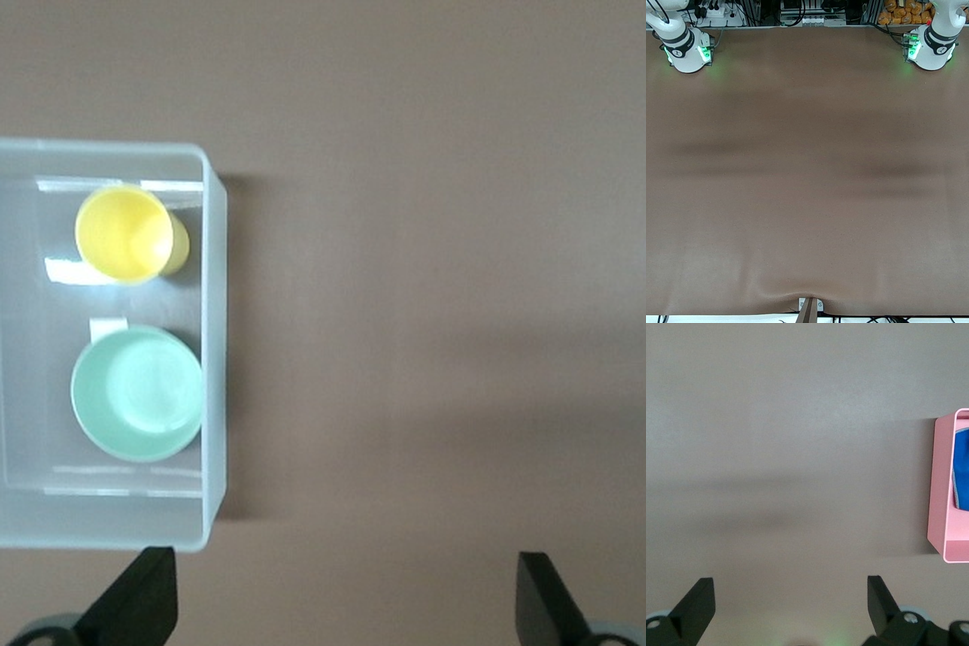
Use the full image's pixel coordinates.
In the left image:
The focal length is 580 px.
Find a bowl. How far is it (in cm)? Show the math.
Pixel: (138, 392)
Opposite edges: (138, 325), (138, 461)
Span in the image = 461 - 325 = 136 px
Physical span ~ 12.6 cm
Depth = focal length * physical span / span in the image = 580 * 12.6 / 136 = 53.7 cm
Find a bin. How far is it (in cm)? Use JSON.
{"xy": [52, 527], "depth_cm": 49.3}
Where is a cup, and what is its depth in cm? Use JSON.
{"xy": [126, 233], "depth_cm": 51.6}
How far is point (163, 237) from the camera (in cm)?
53.1
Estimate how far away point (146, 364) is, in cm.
54.9
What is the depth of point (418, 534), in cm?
57.7
